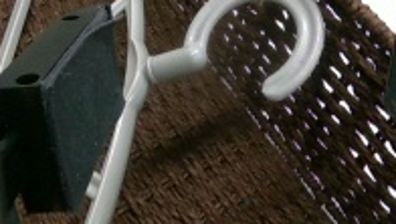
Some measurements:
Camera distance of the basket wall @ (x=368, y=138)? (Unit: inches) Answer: ~7.6 inches
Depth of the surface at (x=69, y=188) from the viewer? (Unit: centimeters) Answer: ~8.8 centimeters
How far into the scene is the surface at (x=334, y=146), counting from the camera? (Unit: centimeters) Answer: ~21.8 centimeters
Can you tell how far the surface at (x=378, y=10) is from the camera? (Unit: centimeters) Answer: ~33.9 centimeters
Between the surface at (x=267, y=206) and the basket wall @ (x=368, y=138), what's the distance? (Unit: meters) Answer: ~0.075 meters
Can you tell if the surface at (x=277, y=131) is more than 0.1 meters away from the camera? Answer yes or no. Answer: yes
